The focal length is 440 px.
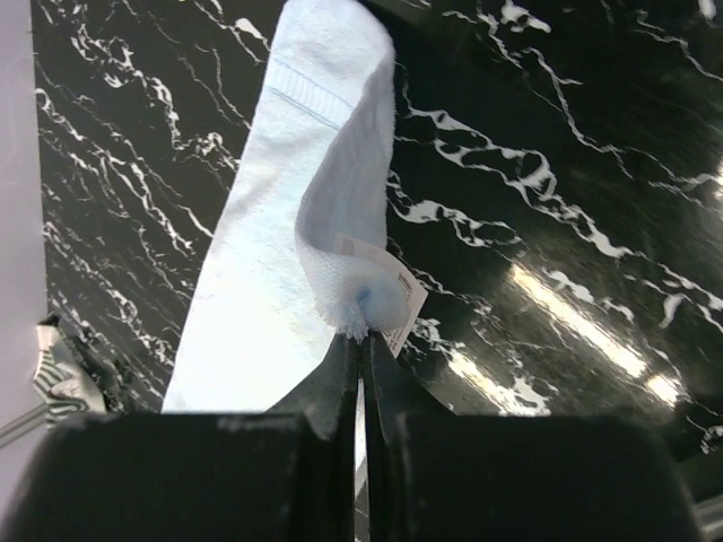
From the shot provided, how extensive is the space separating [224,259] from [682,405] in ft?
1.279

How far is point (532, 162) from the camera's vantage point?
0.841ft

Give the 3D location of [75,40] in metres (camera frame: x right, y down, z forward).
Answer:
(-0.291, -0.236, 0.437)

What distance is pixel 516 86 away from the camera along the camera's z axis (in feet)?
0.803

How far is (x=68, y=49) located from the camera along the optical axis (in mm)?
450

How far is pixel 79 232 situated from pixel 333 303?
23.55 inches

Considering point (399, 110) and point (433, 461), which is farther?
point (399, 110)

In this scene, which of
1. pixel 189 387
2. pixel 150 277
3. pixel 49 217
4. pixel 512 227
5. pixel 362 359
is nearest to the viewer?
pixel 362 359

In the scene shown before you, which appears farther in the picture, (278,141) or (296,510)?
(278,141)

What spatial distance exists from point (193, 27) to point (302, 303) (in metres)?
0.245

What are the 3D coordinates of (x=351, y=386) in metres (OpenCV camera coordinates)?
(-0.003, 0.023, 0.093)

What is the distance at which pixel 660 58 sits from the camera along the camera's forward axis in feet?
0.681

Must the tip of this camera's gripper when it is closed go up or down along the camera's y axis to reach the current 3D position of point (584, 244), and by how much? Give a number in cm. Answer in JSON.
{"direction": "up", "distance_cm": 3.8}

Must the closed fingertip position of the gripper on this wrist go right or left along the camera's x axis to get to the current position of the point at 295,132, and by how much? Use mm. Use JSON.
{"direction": "left", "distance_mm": 52}

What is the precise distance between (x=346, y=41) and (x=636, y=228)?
0.208 meters

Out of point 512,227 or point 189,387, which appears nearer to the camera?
point 512,227

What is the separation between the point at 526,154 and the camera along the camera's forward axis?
25.6cm

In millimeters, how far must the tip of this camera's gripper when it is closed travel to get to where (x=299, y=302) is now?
266

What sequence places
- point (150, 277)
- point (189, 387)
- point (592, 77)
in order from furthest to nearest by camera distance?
point (189, 387) → point (150, 277) → point (592, 77)

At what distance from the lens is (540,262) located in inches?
10.93

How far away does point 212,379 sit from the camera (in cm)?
54.9

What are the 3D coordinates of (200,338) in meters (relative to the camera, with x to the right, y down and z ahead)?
(-0.197, 0.074, 0.526)

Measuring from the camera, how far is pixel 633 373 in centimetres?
27.4

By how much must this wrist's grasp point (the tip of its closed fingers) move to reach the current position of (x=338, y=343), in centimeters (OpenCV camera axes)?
(-0.6, -0.1, -2.7)

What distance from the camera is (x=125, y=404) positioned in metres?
0.764

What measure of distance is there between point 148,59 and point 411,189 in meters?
0.278

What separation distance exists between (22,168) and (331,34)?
51.2 centimetres
